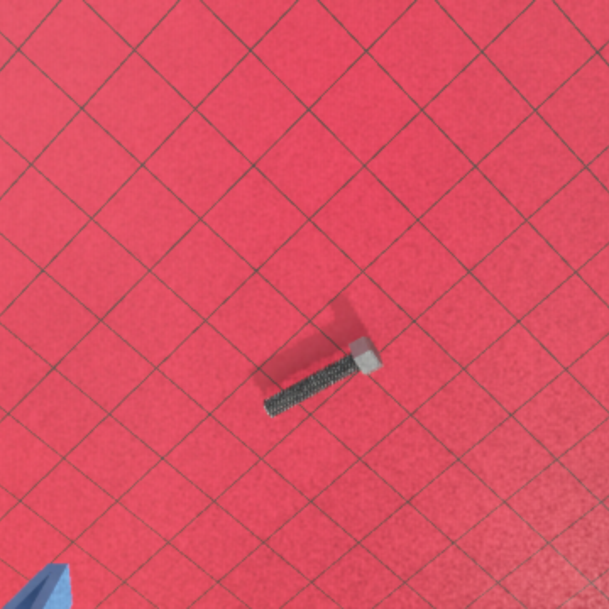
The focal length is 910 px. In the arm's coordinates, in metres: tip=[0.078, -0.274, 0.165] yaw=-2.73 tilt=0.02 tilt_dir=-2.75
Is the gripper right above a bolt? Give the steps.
Bolt: at (327, 376)
Where the gripper would land: (372, 306)
Offset right in the image ~ -0.012 m
Offset up in the image ~ -0.019 m
Image right, in the arm's axes = (cos(yaw), sin(yaw)) = (cos(-2.73), sin(-2.73)) = (-0.916, -0.400)
Image up, in the arm's axes = (-sin(yaw), cos(yaw)) = (0.400, -0.916)
Move = offset right * image right + offset up * image up = -0.012 * (-0.916, -0.400) + (-0.019) * (0.400, -0.916) = (0.003, 0.022) m
Goal = tip + move = (0.078, -0.274) + (0.003, 0.022) = (0.081, -0.252) m
Distance to move = sqrt(0.003**2 + 0.022**2) = 0.022 m
Lined up (within 0.02 m)? 0.022 >= 0.02, so no
